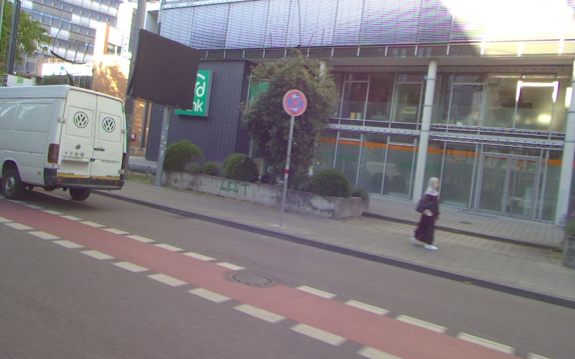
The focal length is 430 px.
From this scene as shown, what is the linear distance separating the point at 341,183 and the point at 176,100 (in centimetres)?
651

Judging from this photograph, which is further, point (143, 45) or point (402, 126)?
point (402, 126)

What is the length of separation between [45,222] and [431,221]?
25.8 ft

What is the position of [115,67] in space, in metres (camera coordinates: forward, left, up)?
(55.91, 22.14, 13.99)

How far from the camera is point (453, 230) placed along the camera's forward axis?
1249 cm

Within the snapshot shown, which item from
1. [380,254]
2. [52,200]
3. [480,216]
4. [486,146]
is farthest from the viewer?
[486,146]

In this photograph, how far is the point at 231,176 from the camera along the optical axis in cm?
1456

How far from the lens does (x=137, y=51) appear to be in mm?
16493

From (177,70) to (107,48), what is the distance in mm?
53861

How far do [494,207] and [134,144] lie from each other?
1540cm

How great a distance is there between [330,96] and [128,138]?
21.5 feet

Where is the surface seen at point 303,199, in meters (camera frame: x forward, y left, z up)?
(12.93, -0.49, -0.57)

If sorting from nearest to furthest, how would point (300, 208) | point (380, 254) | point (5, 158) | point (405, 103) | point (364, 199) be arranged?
point (380, 254), point (5, 158), point (300, 208), point (364, 199), point (405, 103)

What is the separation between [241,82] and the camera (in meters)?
24.3

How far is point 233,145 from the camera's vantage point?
80.3 feet

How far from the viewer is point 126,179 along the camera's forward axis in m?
10.3

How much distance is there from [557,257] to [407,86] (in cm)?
1406

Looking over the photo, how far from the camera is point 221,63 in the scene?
82.1 ft

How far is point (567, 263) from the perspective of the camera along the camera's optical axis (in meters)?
9.34

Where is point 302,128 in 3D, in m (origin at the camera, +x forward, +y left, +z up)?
(13.50, -0.47, 1.54)

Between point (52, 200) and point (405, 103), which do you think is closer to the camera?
point (52, 200)

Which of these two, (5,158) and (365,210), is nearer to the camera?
(5,158)

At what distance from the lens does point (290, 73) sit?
1322 centimetres
